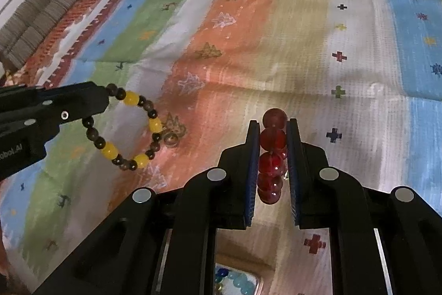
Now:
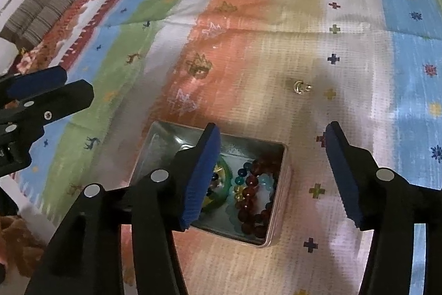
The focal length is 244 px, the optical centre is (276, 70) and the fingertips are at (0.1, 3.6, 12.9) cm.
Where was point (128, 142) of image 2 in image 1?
[94, 212]
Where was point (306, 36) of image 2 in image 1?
[302, 100]
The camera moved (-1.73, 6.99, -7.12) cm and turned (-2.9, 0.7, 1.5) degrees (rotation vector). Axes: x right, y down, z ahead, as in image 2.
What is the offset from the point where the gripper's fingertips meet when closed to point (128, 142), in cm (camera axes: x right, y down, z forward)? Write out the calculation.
Same point in image 1: (94, 212)
Lens distortion: too large to triangulate
Depth by eye ~ 26.9 cm
Right of the camera ~ -19.7 cm
Down from the camera ~ 9.5 cm
Offset = (right, down, depth) - fingertips = (-19.7, 9.5, 26.9) - (0.1, 3.6, 12.9) = (-19.8, 5.9, 14.0) cm
Would closing now pinch that exact spot? no
